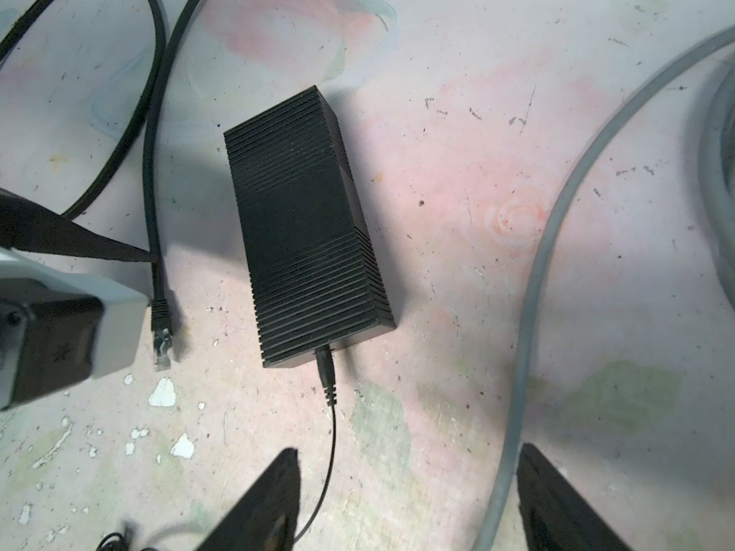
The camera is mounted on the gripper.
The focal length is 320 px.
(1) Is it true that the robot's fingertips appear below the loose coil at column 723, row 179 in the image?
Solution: yes
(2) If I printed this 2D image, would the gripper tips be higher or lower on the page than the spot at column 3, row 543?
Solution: higher
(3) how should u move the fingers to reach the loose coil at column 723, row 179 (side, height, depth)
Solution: right by 14.5 cm, up by 6.1 cm, forward by 8.3 cm
